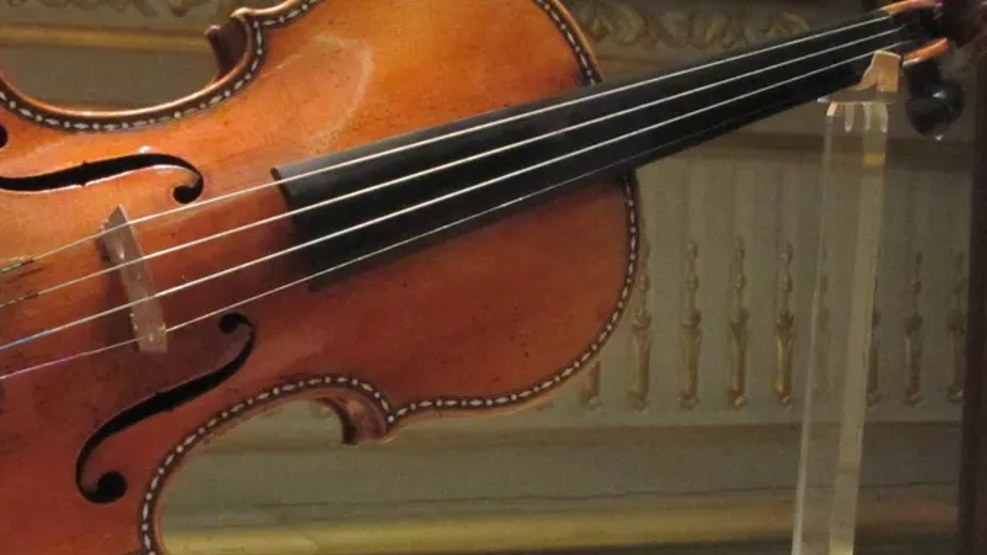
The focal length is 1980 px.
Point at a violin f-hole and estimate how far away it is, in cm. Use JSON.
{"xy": [76, 172], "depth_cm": 56.5}
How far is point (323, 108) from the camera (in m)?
0.596
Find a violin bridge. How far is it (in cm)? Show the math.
Location: (136, 283)
Endpoints: (112, 211), (157, 354)
Size in the image = √((157 - 112)² + (354 - 211)²) = 150 px
True size ≈ 4.2 cm
Depth = focal length · true size / size in the image = 1980 · 4.2 / 150 = 55.4 cm
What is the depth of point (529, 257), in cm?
61.5
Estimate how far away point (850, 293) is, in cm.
67.8
